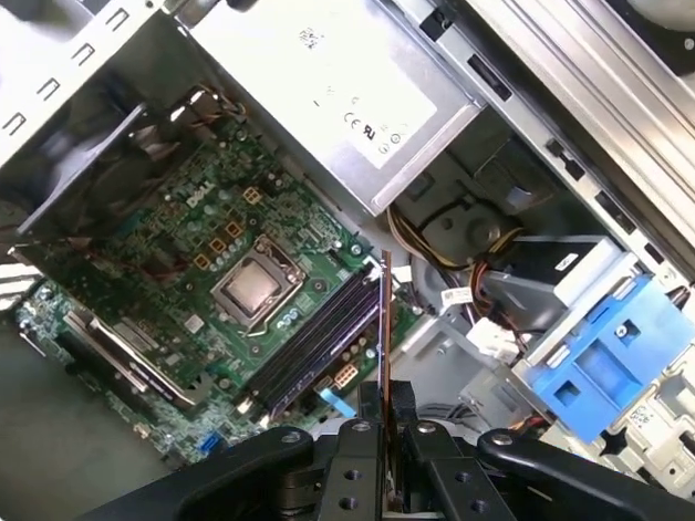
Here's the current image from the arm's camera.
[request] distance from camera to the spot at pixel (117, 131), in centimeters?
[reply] ~21.3 cm
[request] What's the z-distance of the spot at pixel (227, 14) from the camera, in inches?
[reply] ~8.4 in
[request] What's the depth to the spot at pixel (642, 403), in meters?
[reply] ~0.229 m
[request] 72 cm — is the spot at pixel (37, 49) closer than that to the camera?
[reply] yes
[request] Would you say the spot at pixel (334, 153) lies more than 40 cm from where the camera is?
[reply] no
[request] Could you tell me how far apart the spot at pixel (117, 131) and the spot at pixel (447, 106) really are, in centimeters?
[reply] ~16.4 cm
